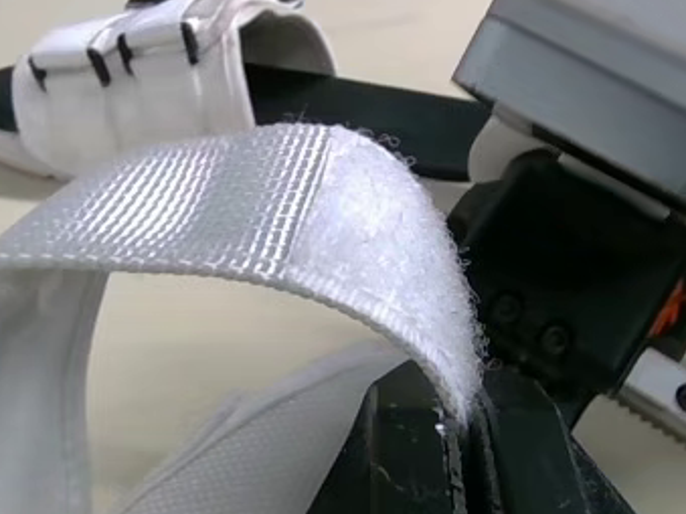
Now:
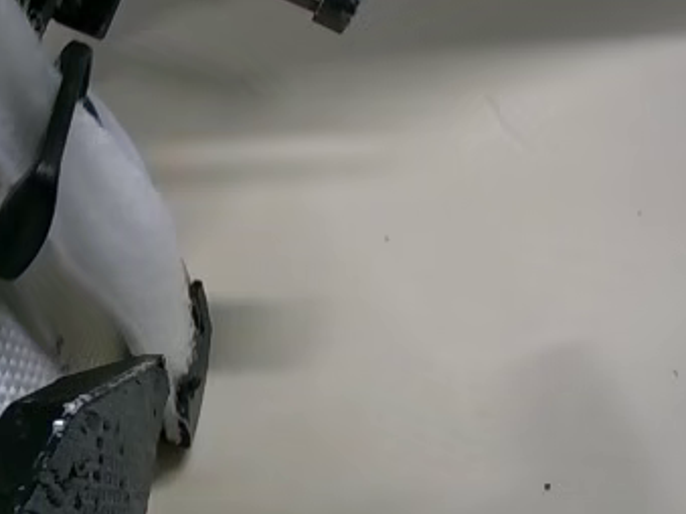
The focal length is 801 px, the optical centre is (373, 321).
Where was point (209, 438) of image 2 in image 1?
out of view
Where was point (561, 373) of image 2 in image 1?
out of view
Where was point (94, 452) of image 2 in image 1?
on the gripper
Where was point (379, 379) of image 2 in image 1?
out of view
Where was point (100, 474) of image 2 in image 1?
on the gripper
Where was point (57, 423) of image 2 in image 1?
on the gripper
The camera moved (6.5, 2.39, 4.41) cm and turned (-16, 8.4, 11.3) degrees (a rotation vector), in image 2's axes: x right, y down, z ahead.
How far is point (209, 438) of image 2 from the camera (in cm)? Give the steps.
Same point in image 1: out of view, so can't triangulate
Estimated depth: about 12.8 cm
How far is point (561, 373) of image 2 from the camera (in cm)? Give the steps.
Same point in image 1: out of view, so can't triangulate
Estimated depth: about 13.5 cm
